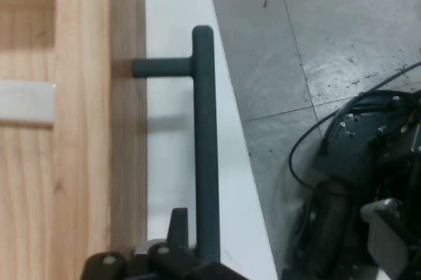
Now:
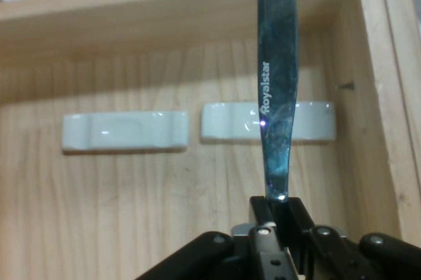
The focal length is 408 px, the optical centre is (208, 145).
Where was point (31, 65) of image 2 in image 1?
out of view
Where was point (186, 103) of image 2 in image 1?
out of view
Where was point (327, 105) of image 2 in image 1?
hidden
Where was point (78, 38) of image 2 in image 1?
out of view
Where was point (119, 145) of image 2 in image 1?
out of view
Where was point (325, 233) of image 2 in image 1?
on the gripper
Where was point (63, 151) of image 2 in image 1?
out of view
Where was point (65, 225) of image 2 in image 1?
out of view
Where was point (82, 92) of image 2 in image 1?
out of view
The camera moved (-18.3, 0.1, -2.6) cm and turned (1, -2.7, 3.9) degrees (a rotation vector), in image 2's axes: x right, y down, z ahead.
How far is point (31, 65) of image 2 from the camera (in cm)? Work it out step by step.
Match in image 1: out of view, so can't triangulate
Depth ~ 38.9 cm
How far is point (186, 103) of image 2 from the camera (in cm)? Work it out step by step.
Match in image 1: out of view, so can't triangulate
Depth ~ 36.9 cm
